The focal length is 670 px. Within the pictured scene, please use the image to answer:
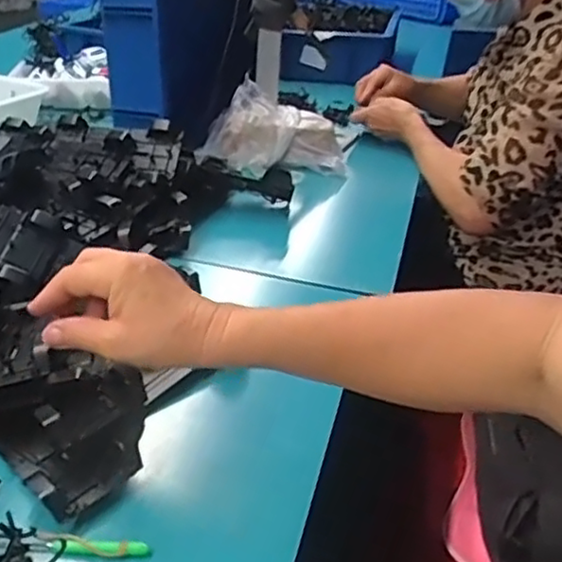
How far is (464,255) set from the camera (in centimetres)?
113.3

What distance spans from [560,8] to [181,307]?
86.1 centimetres

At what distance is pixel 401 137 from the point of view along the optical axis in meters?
1.164

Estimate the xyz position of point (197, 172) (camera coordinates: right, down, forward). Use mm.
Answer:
(-113, -145, 887)

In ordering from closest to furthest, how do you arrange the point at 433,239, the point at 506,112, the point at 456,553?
the point at 456,553 → the point at 506,112 → the point at 433,239

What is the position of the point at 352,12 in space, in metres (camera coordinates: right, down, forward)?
(0.177, -0.681, 1.733)

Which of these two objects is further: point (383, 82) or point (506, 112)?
point (383, 82)

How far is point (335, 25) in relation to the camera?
1.672 m

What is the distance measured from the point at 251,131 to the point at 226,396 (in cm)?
54.6

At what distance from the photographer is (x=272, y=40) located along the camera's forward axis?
3.618ft

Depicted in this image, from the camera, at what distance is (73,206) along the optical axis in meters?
0.679

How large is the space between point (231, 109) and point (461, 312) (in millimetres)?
683

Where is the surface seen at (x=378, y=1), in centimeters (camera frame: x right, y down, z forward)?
(35.8, -104.3, 256.0)

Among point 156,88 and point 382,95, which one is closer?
point 156,88

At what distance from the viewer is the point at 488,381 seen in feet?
1.376

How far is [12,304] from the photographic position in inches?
23.57

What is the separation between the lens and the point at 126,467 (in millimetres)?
475

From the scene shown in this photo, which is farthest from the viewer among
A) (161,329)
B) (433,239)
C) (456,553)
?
(433,239)

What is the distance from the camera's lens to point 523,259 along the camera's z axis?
3.609 feet

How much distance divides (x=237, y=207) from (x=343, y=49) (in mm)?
742

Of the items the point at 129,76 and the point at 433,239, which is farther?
the point at 433,239

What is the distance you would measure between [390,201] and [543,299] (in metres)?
0.645
